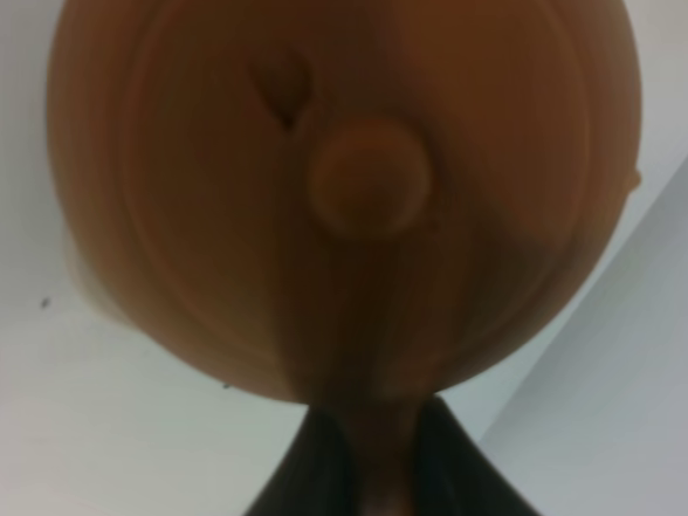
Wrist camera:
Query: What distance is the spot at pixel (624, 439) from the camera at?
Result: 19.5 in
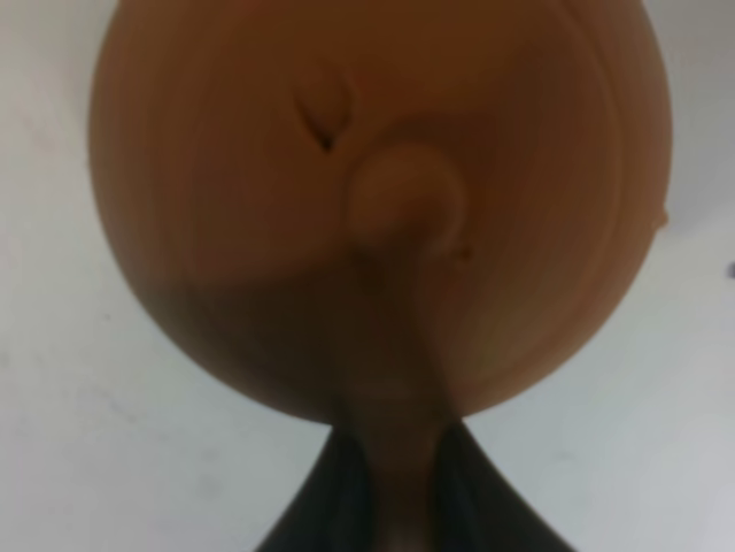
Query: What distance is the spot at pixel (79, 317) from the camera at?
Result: 7.1 in
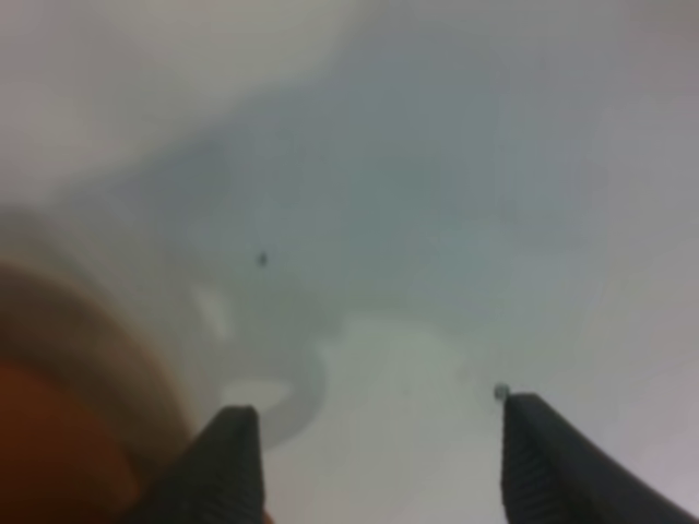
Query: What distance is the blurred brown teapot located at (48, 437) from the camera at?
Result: 6.0 in
